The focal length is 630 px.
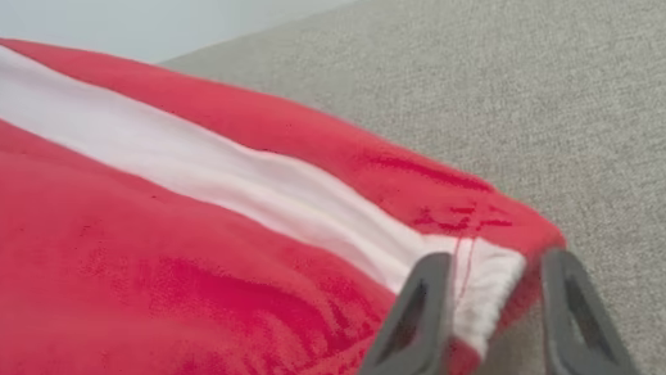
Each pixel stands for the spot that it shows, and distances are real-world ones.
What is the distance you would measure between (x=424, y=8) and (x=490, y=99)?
10.9cm

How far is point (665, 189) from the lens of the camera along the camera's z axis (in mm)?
134

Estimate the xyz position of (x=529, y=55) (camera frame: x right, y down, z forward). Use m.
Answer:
(0.065, -0.045, 0.208)

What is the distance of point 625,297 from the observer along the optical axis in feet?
0.385

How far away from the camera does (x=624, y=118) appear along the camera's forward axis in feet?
0.527

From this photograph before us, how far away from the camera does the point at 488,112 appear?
190 millimetres

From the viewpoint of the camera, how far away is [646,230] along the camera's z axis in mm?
128

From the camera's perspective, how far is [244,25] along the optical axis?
1.923 feet

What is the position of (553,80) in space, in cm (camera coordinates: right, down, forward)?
(6.7, -3.4, 19.0)

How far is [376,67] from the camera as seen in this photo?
0.251 meters

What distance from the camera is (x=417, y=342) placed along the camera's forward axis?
82mm

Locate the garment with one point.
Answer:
(19, 320)
